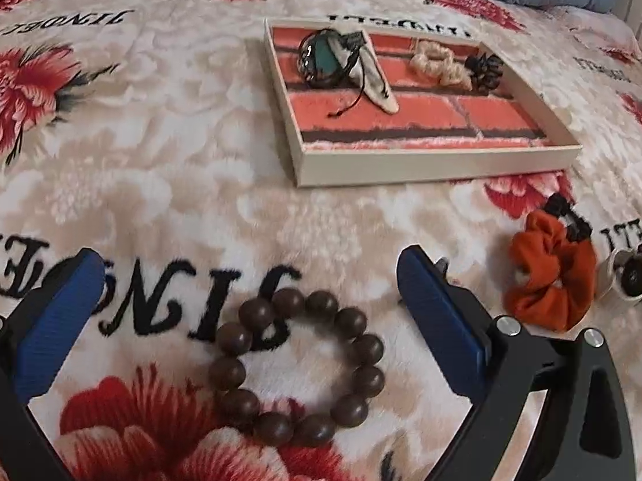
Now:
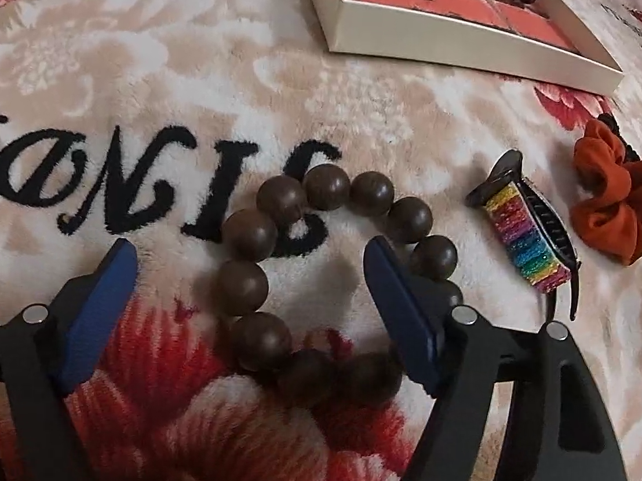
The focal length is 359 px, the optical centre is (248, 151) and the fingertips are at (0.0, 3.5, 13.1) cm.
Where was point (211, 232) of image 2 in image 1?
[208, 335]
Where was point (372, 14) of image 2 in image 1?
[329, 159]
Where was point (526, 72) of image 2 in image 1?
[477, 173]
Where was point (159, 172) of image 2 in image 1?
[170, 294]
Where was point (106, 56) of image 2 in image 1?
[123, 197]
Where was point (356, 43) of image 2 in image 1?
[317, 179]
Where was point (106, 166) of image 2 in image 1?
[132, 288]
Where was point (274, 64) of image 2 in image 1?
[253, 203]
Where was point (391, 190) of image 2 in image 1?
[336, 303]
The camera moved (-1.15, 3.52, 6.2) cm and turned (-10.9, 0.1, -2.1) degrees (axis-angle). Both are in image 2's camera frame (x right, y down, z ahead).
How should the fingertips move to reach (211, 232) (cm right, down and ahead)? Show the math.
Same point in image 1: (208, 335)
Lens distortion: too large to triangulate
Estimated depth ~ 13.0 cm
Right of the camera = (x - centre x) * depth / focal length = (211 - 248) * 13.0 / 359 = -1.3 cm
Down from the camera = (y - centre y) * depth / focal length = (232 - 151) * 13.0 / 359 = 2.9 cm
From the fingertips = (right, down, depth) - fingertips = (-1.3, 2.9, 13.0) - (0.0, 3.5, 13.1) = (-1.3, -0.6, -0.1) cm
Between the fingers? yes
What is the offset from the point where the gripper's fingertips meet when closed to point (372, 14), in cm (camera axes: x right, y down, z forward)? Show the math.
Same point in image 1: (329, 159)
Lens distortion: too large to triangulate
Estimated depth ~ 17.4 cm
Right of the camera ~ 6.6 cm
Down from the camera ~ -7.3 cm
From the fingertips = (right, down, depth) - fingertips = (6.6, -7.3, 17.4) - (0.0, 3.5, 13.1) = (6.6, -10.8, 4.3) cm
Between the fingers? no
